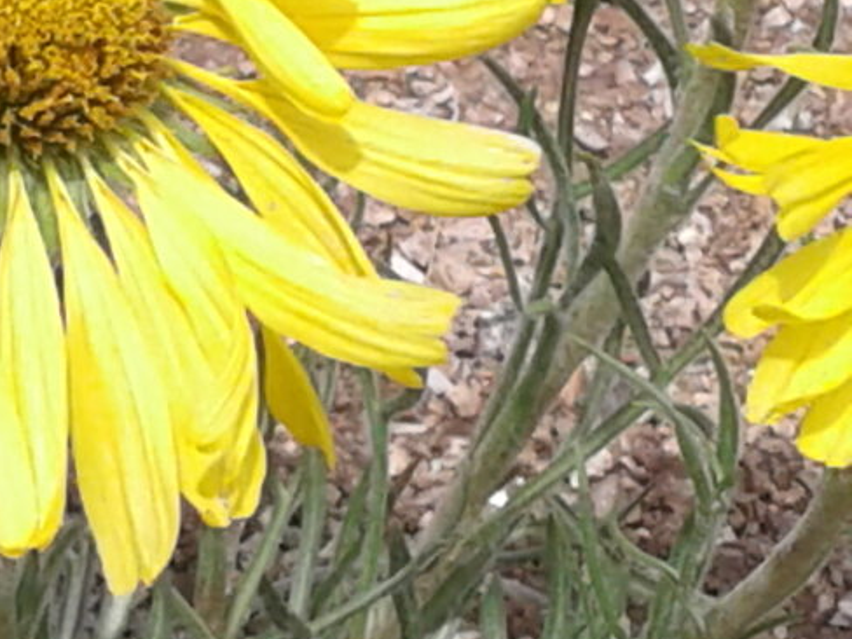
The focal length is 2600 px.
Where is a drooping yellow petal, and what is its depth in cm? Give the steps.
Position in the image: (117, 412)
Opposite edges: (51, 175), (145, 580)
Span in pixels = √((145 − 51)² + (580 − 175)²) = 416 px
Physical span ≈ 2.8 cm
Distance from the camera = focal length × physical span ÷ span in pixels = 2600 × 2.8 ÷ 416 = 17.5 cm
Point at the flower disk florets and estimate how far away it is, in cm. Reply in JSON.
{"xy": [16, 11], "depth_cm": 19.0}
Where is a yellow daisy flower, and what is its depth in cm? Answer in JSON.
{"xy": [18, 170], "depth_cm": 19.2}
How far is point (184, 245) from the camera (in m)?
0.187
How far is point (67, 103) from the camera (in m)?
0.192
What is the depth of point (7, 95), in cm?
19.0
